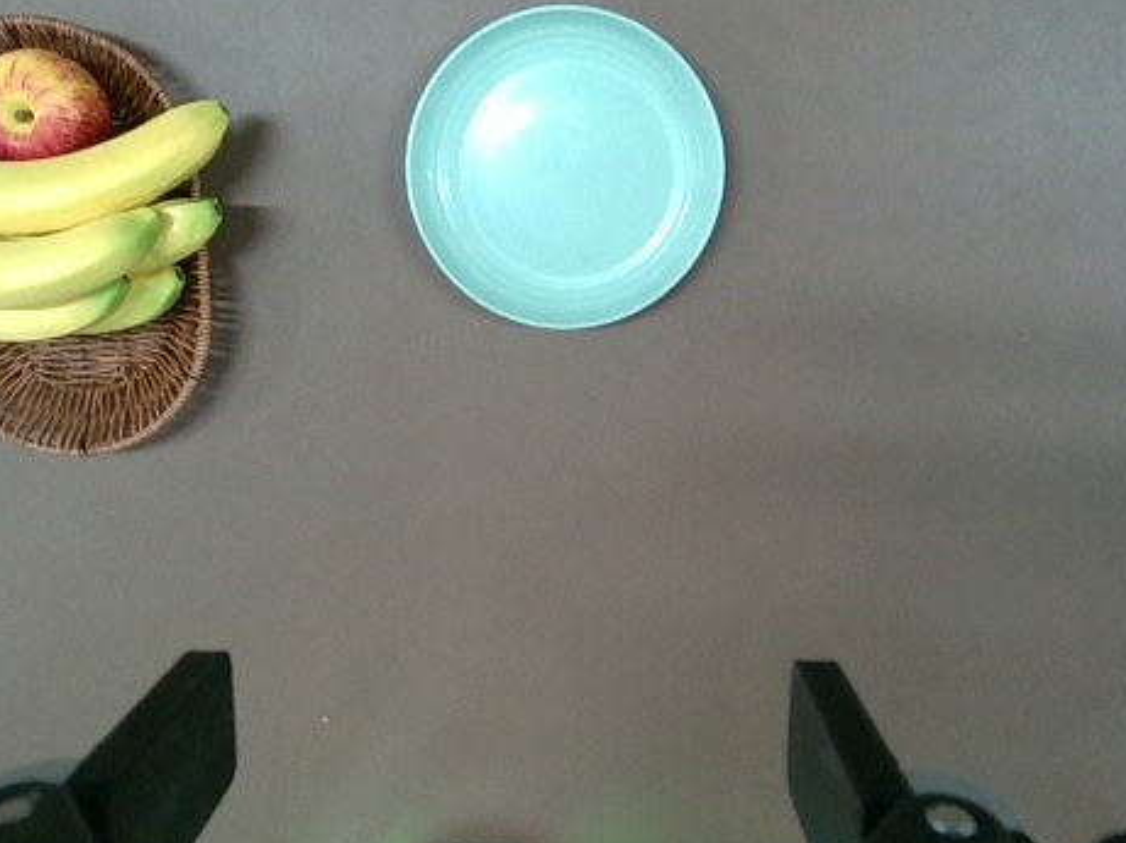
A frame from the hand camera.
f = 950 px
> For my lab report, what is the width of the pale mint-green plate at 567,164? Measure in cm.
19.9
> Estimate how far from the lens the brown wicker basket at 89,394 is. Measure in cm.
64.2
> How far back from the lens is the pale mint-green plate at 567,164? Measure in cm.
60.7
